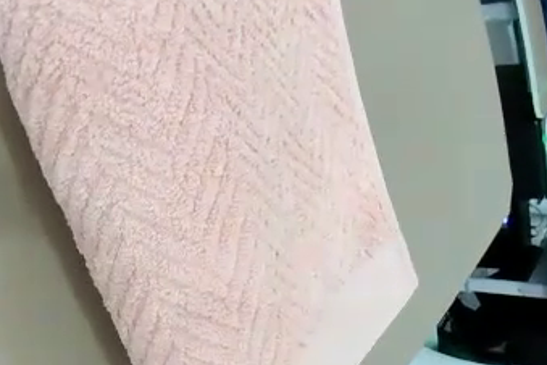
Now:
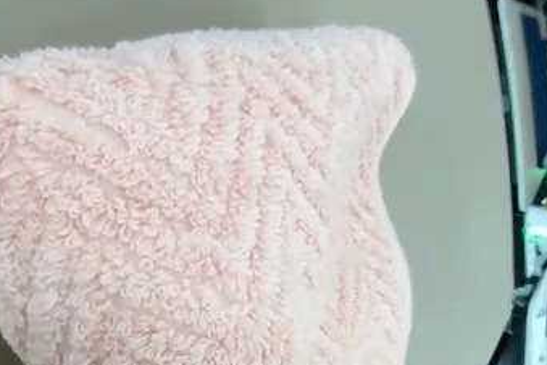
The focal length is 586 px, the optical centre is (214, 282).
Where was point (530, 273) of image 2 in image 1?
out of view
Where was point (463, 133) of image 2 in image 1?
[418, 14]
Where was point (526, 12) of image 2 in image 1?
out of view
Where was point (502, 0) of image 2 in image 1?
out of view
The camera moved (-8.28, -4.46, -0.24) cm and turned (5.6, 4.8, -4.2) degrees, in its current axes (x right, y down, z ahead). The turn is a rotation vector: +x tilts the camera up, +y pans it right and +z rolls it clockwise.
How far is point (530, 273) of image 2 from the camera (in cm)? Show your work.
Match in image 1: out of view, so can't triangulate
Depth by eye ≈ 165.6 cm
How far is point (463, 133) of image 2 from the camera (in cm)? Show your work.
Match in image 1: (418, 14)
Lens distortion: too large to triangulate
Depth by eye ≈ 54.7 cm
